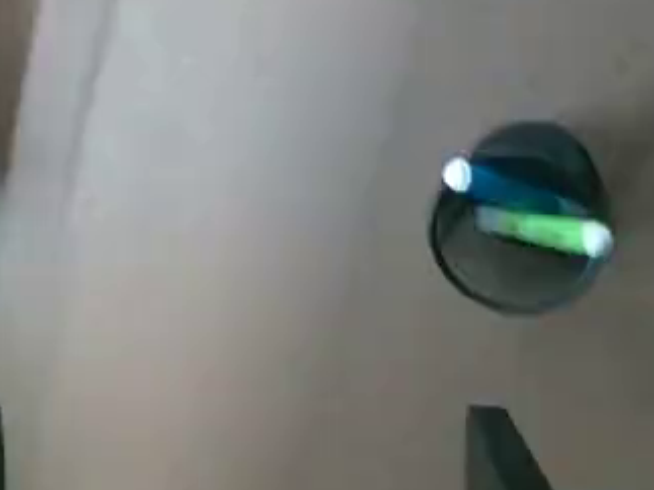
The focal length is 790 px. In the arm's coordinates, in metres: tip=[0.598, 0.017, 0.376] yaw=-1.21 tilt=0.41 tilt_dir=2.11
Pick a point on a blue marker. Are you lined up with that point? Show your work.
Blue marker: pixel (513, 187)
Where the gripper would land: (502, 120)
Offset right in the picture ~ 0.020 m
Offset up in the picture ~ -0.018 m
Picture right, in the arm's axes = (cos(yaw), sin(yaw)) = (cos(-1.21), sin(-1.21)) = (0.353, -0.936)
Picture up, in the arm's axes = (-sin(yaw), cos(yaw)) = (0.936, 0.353)
Move = offset right * picture right + offset up * picture up = 0.020 * (0.353, -0.936) + (-0.018) * (0.936, 0.353) = (-0.010, -0.025) m
Target = tip + move = (0.598, 0.017) + (-0.010, -0.025) = (0.588, -0.008) m
Distance to move = sqrt((-0.010)**2 + (-0.025)**2) = 0.027 m
Lined up (within 0.02 m)? 0.027 >= 0.02, so no
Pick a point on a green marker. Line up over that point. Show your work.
Green marker: pixel (543, 231)
Where the gripper would land: (502, 120)
Offset right in the picture ~ 0.035 m
Offset up in the picture ~ -0.043 m
Picture right, in the arm's axes = (cos(yaw), sin(yaw)) = (cos(-1.21), sin(-1.21)) = (0.353, -0.936)
Picture up, in the arm's axes = (-sin(yaw), cos(yaw)) = (0.936, 0.353)
Move = offset right * picture right + offset up * picture up = 0.035 * (0.353, -0.936) + (-0.043) * (0.936, 0.353) = (-0.028, -0.048) m
Target = tip + move = (0.598, 0.017) + (-0.028, -0.048) = (0.570, -0.031) m
Distance to move = sqrt((-0.028)**2 + (-0.048)**2) = 0.056 m
Already lined up (within 0.02 m)? 0.056 >= 0.02, so no
